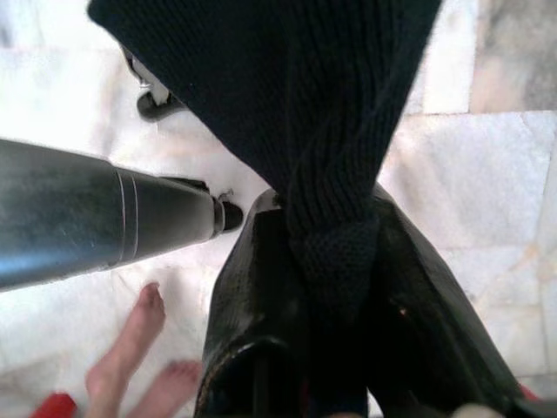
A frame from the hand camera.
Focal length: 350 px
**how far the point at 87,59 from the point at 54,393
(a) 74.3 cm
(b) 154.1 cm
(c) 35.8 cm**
a

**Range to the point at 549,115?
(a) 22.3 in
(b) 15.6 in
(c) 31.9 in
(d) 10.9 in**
c

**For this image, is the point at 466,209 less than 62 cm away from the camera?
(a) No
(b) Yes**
a

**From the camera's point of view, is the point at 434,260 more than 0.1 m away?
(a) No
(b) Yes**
a

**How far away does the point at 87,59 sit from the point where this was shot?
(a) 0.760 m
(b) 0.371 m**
a

